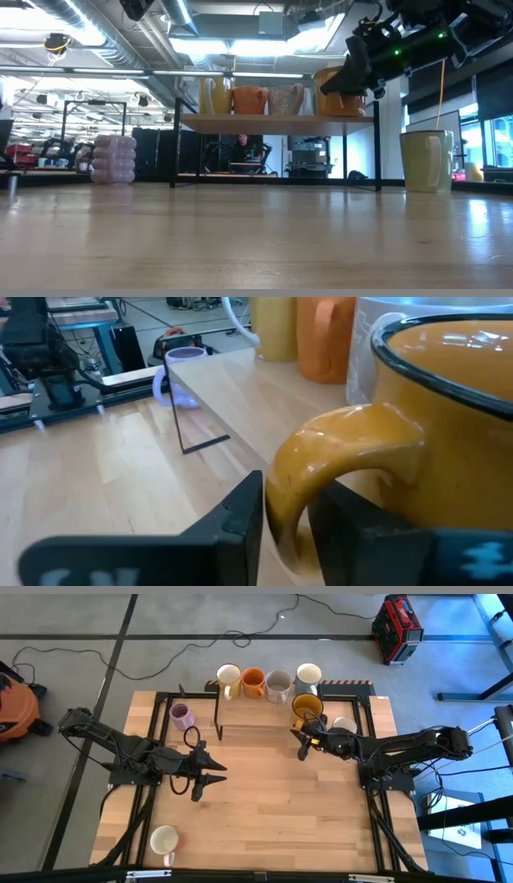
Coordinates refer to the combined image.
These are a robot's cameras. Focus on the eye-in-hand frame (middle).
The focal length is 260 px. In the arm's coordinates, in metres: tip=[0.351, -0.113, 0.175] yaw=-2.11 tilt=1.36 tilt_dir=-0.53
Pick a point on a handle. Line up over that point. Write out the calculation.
Handle: at (336, 454)
Where the gripper would land: (281, 487)
Offset right in the image ≈ 0.014 m
Offset up in the image ≈ -0.017 m, after correcting for the viewing angle (in raw pixels, the point is above the landing spot)
Image right, in the arm's axes = (cos(yaw), sin(yaw)) = (cos(-2.11), sin(-2.11)) = (-0.513, -0.858)
Image up, in the arm's axes = (-sin(yaw), cos(yaw)) = (0.858, -0.513)
Move = offset right × image right + offset up × image up = 0.014 × (-0.513, -0.858) + (-0.017) × (0.858, -0.513) = (-0.022, -0.003) m
New position = tip + move = (0.351, -0.113) + (-0.022, -0.003) = (0.329, -0.116) m
Length of the move = √((-0.022)² + (-0.003)²) = 0.022 m
Lined up to begin with (within 0.02 m)? 0.022 ≥ 0.02, so no
